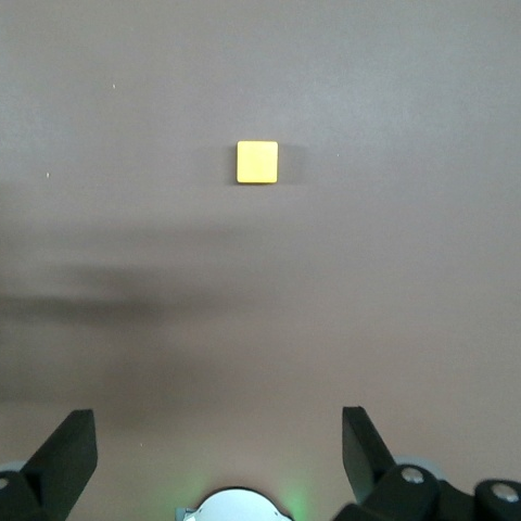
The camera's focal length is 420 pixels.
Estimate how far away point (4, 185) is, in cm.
59.3
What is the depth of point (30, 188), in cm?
59.2
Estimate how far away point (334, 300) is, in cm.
60.7
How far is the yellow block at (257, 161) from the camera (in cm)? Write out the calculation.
Actual size ≈ 5.1 cm
Edge pixels: (257, 141), (257, 182)
Apparent size = 182 − 141 = 41 px
Distance from the camera = focal length × actual size / apparent size = 420 × 5.1 / 41 = 52.2 cm
